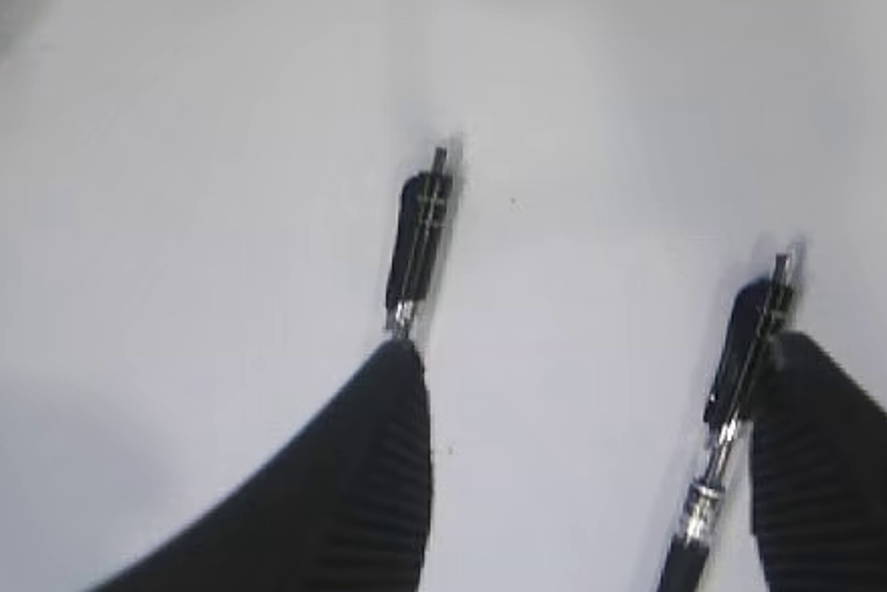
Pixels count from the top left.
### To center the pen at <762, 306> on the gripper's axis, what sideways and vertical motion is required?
Right by 5.5 centimetres and down by 8.8 centimetres.

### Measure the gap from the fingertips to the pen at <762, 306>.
Approximately 18.0 centimetres.

